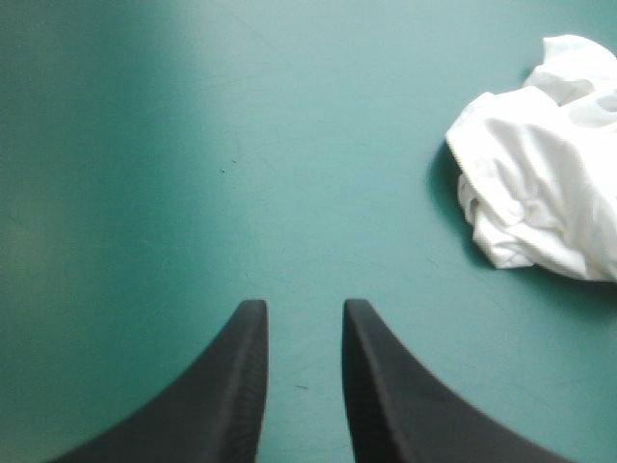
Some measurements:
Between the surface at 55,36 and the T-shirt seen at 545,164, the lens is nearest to the T-shirt seen at 545,164.
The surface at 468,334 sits 13.1 inches from the camera.
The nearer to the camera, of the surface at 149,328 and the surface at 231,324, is the surface at 231,324.
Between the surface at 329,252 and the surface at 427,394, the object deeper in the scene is the surface at 329,252.
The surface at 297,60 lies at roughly 18.4 inches from the camera.
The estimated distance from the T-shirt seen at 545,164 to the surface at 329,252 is 6.8 inches.
